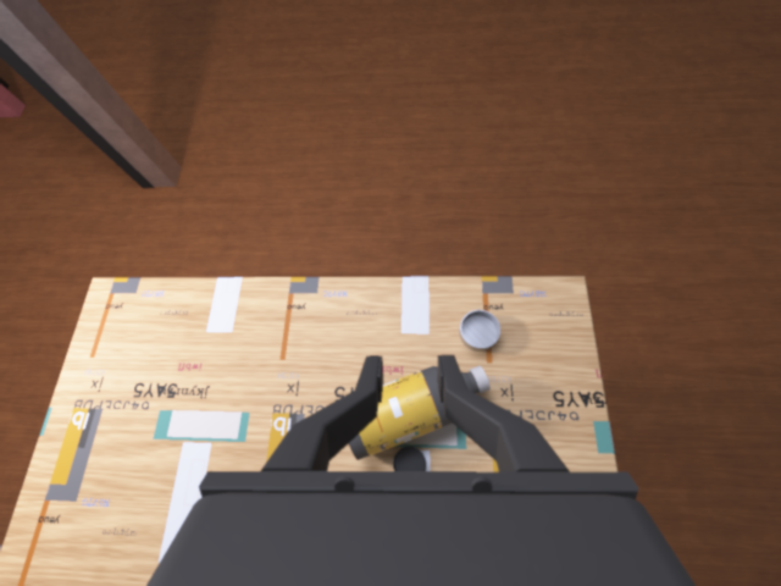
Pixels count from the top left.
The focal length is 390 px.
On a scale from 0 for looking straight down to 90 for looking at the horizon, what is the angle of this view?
22°

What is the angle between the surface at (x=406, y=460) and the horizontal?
0°

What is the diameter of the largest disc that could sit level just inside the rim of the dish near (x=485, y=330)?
48 mm

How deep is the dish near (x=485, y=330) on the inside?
18 mm

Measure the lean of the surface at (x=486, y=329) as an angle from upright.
89°

